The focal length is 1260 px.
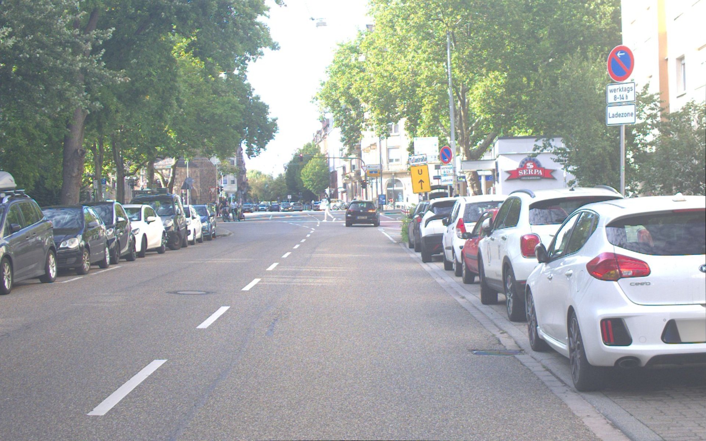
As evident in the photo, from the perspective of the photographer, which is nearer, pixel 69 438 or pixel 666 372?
pixel 69 438

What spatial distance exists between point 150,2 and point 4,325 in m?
33.6

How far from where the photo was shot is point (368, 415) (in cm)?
882

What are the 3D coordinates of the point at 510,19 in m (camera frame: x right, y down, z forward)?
(9.24, -11.26, 72.68)

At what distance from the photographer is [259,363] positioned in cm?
1153

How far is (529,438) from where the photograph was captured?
7.84 meters

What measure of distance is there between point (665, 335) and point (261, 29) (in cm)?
3785

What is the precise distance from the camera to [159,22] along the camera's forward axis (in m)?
46.8

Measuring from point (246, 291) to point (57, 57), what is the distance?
16.6m

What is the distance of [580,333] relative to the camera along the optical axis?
30.3ft

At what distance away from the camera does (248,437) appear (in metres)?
7.98

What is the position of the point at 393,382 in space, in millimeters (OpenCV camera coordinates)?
(353, 1357, 10332)

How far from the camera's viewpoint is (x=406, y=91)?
74.6 metres

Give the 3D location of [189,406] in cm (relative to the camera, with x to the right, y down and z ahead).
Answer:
(-116, 136, 908)

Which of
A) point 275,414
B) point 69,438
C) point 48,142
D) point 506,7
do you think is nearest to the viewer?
point 69,438

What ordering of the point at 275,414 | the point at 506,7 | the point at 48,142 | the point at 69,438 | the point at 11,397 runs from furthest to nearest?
the point at 506,7, the point at 48,142, the point at 11,397, the point at 275,414, the point at 69,438

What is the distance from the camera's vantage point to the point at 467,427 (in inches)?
329

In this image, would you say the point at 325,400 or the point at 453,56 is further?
the point at 453,56

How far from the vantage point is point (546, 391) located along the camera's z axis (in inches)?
390

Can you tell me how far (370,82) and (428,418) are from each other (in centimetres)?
6680

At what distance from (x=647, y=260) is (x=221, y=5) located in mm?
36997

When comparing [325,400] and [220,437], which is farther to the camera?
[325,400]

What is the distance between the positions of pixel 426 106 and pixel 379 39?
23.5 ft
